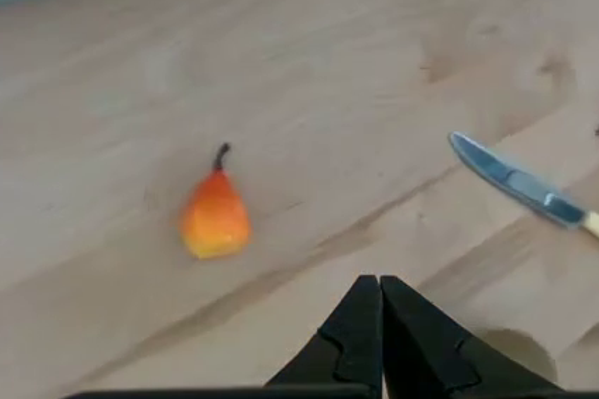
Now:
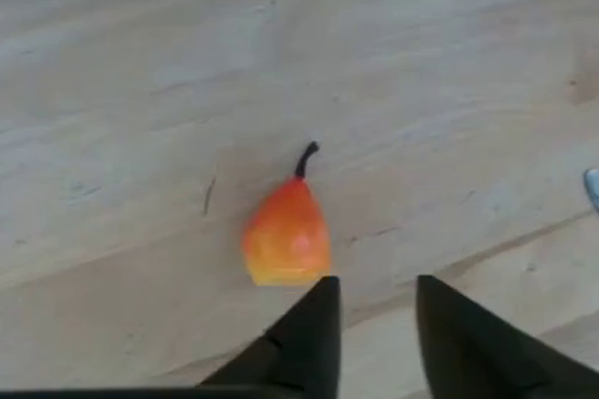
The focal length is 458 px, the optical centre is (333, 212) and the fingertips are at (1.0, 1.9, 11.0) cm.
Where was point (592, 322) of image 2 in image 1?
[482, 251]
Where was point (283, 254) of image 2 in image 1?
[215, 234]
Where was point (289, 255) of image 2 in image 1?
[220, 234]
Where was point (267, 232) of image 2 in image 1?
[199, 218]
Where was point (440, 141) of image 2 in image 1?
[326, 128]
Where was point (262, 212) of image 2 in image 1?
[193, 203]
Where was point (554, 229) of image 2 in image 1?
[432, 183]
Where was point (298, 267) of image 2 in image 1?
[228, 242]
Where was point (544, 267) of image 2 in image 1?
[431, 213]
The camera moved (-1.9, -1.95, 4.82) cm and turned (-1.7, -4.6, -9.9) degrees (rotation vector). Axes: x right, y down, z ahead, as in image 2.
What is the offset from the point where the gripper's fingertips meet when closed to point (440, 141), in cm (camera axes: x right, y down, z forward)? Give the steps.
Match in image 1: (326, 128)
Lens distortion: small
Without the rotation = (326, 128) rotated by (1.7, 4.6, 9.9) degrees = (379, 117)
Shift in x = 379 - 440 = -61 px
Pixels from centre = 379 - 333 = 46 px
Depth = (focal length * move right - pixels from centre * move ahead) / shift = (458 * (-1.9) - 46 * 4.82) / (-61) = (-870.2 - 221.72) / (-61) = -1091.92 / (-61) = 17.9 cm
Right of the camera = (x - centre x) * depth / focal length = (440 - 333) * 17.9 / 458 = 4.2 cm
Down from the camera = (y - centre y) * depth / focal length = (141 - 212) * 17.9 / 458 = -2.8 cm
From the fingertips = (right, down, depth) - fingertips = (4.2, -2.8, 17.9) - (1.0, 1.9, 11.0) = (3.2, -4.7, 6.9) cm
Between the fingers? no
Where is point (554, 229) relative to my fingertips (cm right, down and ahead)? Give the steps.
Match in image 1: (432, 183)
Lens distortion: small
Without the rotation = (432, 183) rotated by (1.7, 4.6, 9.9) degrees = (476, 190)
Shift in x = 476 - 554 = -78 px
Pixels from centre = 476 - 333 = 143 px
Depth = (focal length * move right - pixels from centre * move ahead) / shift = (458 * (-1.9) - 143 * 4.82) / (-78) = (-870.2 - 689.26) / (-78) = -1559.46 / (-78) = 20.0 cm
Right of the camera = (x - centre x) * depth / focal length = (554 - 333) * 20.0 / 458 = 9.7 cm
Down from the camera = (y - centre y) * depth / focal length = (229 - 212) * 20.0 / 458 = 0.7 cm
From the fingertips = (right, down, depth) - fingertips = (9.7, 0.7, 20.0) - (1.0, 1.9, 11.0) = (8.7, -1.2, 9.0) cm
Between the fingers? no
